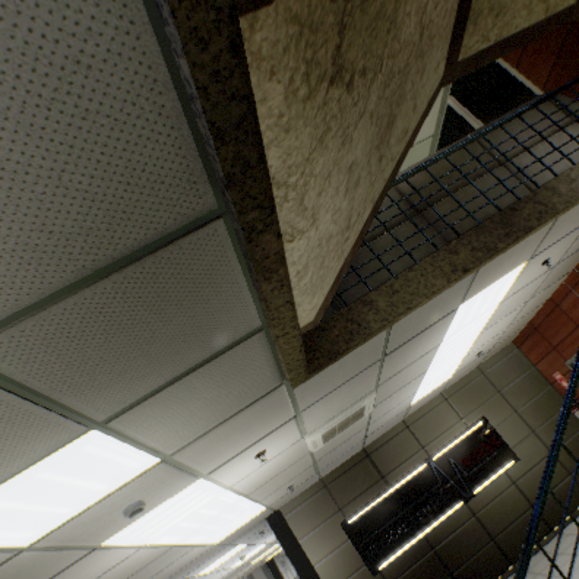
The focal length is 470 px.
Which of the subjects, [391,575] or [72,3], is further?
[391,575]

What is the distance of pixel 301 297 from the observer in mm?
3104

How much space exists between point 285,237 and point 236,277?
0.48m

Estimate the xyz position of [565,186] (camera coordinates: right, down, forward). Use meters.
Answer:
(2.46, -0.91, 4.00)

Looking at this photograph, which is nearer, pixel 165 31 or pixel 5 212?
pixel 165 31

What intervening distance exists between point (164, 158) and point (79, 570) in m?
4.27

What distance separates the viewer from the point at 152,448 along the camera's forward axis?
308cm

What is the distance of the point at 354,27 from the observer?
86.1 inches

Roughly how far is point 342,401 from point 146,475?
227 centimetres

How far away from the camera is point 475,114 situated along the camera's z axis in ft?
25.2

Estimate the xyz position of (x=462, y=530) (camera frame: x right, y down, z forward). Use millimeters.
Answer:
(3181, 4427, 7933)

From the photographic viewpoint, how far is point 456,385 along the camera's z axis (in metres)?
9.27

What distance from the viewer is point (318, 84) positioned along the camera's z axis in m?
2.05

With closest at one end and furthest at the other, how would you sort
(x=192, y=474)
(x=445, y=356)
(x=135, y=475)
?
(x=135, y=475), (x=192, y=474), (x=445, y=356)

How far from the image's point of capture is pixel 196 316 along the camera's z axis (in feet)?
7.17

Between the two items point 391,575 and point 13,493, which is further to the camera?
point 391,575

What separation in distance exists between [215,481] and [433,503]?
211 inches

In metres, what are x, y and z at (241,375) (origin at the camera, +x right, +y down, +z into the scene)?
(-0.29, 0.55, 2.96)

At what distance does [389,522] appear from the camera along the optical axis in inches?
316

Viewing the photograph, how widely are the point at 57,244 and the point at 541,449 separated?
9.53 m

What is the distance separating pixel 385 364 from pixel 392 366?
0.28 meters

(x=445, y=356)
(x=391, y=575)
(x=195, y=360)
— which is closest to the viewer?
(x=195, y=360)

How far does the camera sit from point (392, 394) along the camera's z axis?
6.31 metres
